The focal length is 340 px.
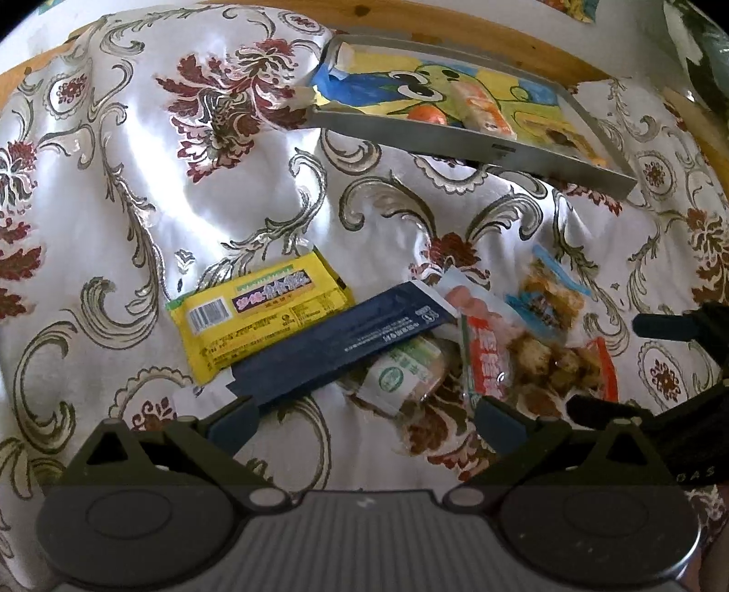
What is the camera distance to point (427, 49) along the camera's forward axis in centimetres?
38.6

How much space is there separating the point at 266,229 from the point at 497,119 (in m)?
0.233

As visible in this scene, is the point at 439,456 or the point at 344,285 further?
the point at 344,285

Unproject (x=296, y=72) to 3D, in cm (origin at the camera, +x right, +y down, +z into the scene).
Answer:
(-6.6, -21.8, 27.4)

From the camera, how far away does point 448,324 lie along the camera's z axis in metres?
0.198

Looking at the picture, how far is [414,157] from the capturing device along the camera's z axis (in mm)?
221

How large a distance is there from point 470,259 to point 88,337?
0.268 meters

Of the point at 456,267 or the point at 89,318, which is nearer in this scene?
the point at 89,318

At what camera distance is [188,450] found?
70 mm

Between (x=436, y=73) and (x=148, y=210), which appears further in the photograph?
(x=436, y=73)

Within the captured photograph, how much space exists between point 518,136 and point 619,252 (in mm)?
167

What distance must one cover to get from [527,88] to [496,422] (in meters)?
0.511

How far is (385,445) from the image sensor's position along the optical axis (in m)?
0.172

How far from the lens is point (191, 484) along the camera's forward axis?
0.056 m

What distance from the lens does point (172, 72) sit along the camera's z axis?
217 millimetres

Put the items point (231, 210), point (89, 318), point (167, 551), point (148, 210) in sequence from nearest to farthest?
point (167, 551)
point (89, 318)
point (148, 210)
point (231, 210)

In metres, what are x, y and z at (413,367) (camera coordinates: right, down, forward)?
(0.028, 0.040, 0.186)

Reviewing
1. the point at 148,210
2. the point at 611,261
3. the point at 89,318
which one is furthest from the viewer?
the point at 611,261

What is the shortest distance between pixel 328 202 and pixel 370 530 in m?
0.217

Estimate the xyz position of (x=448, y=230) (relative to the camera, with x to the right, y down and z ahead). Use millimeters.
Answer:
(61, -48, 240)

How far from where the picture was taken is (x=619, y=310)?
0.858 ft

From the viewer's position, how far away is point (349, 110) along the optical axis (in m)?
0.244

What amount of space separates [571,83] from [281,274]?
606 millimetres
